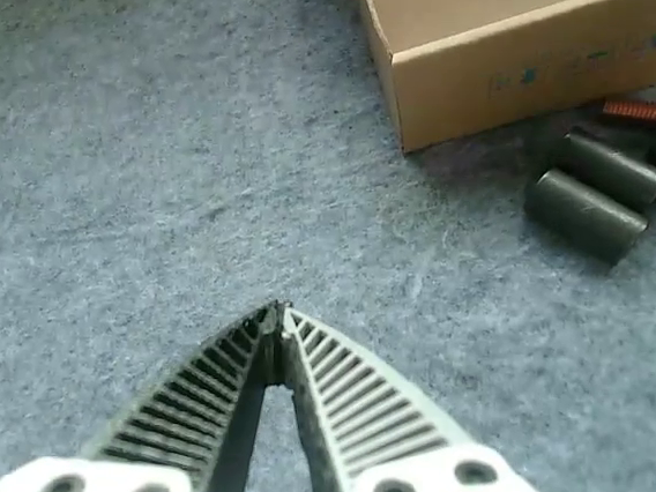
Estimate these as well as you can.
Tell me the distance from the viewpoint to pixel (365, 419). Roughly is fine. 0.09 metres from the camera.
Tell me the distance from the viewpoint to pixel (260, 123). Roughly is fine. 0.23 metres from the camera.
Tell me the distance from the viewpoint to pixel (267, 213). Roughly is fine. 0.21 metres from the camera.
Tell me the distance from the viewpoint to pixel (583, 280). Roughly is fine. 0.17 metres from the camera.
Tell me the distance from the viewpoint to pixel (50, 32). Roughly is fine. 0.29 metres from the camera.
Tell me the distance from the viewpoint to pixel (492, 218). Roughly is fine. 0.19 metres from the camera.
